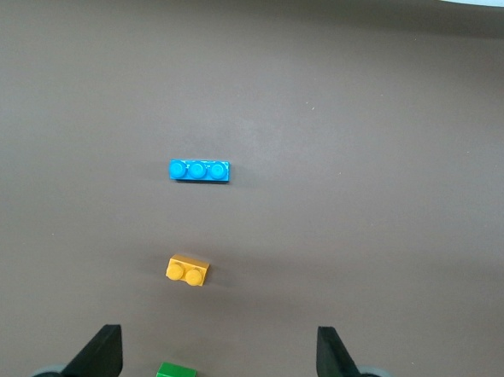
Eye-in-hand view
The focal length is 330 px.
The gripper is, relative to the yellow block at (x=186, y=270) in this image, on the right.
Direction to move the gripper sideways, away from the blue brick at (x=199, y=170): right.
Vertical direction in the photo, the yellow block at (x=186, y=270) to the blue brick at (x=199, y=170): up.
